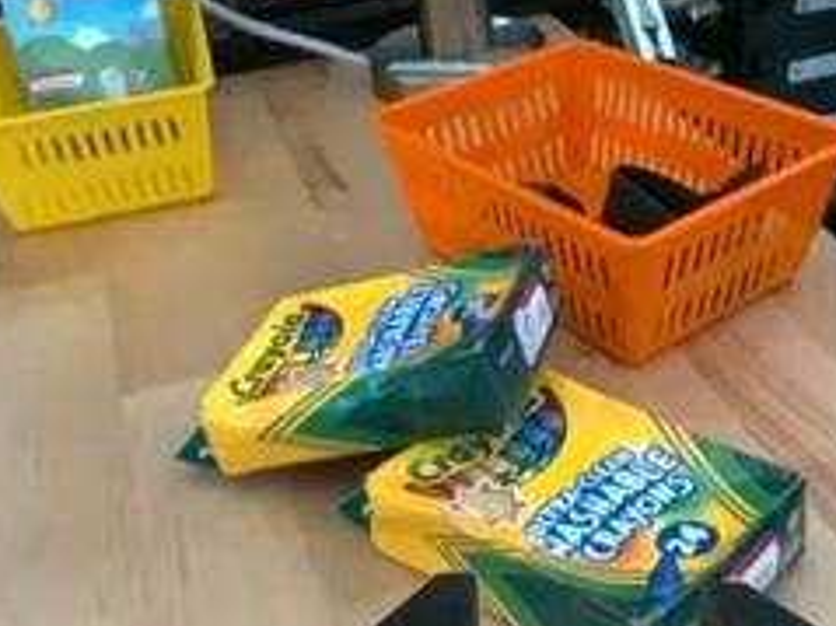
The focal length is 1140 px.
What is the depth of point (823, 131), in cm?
39.4
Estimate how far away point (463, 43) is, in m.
0.591
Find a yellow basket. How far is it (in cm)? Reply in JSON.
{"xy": [96, 159], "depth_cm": 49.4}
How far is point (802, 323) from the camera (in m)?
0.400
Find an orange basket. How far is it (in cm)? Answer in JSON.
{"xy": [578, 113], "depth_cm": 49.0}
